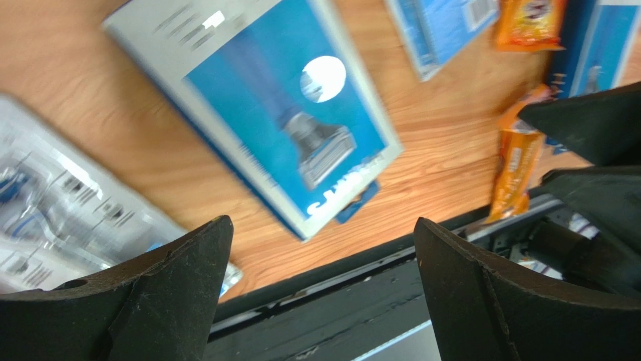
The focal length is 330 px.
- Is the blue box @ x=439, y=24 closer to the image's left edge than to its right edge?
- No.
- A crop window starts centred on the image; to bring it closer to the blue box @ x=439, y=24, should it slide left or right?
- Right.
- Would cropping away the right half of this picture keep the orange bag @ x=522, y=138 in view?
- No.
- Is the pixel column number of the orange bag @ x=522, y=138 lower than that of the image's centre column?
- No.
